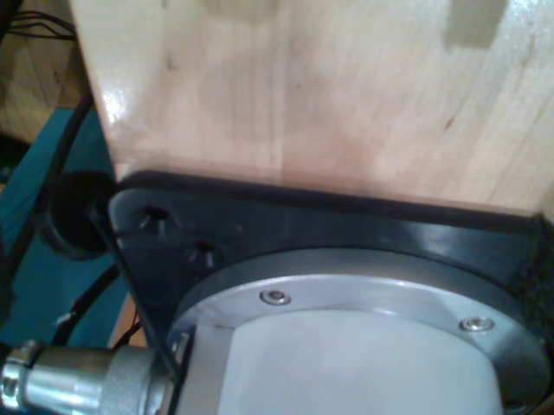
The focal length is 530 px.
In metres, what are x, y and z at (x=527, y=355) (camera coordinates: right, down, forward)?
(0.072, 0.041, 0.151)

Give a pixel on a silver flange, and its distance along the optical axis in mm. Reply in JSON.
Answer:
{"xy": [373, 302], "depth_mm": 138}

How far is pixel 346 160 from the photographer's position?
0.402ft

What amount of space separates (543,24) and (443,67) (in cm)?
1.8

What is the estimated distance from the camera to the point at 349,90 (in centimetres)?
10.8

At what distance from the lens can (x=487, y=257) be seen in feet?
0.432

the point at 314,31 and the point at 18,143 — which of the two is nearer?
the point at 314,31

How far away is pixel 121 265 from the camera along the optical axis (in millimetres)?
148

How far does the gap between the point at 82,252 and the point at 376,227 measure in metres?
0.082

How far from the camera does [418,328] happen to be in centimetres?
13.7

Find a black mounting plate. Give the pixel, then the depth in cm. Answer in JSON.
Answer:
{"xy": [286, 226], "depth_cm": 13.3}

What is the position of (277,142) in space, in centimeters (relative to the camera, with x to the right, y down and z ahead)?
(0.1, -1.6, 12.1)

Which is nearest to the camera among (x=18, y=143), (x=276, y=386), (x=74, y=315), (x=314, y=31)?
(x=314, y=31)

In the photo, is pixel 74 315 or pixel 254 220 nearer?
pixel 254 220

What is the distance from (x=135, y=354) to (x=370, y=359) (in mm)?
70

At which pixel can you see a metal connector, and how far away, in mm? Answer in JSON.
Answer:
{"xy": [77, 384], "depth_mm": 148}

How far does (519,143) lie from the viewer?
112 mm

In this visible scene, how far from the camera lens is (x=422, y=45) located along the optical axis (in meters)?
0.099

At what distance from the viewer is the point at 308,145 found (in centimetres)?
12.1

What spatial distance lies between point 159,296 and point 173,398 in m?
0.034
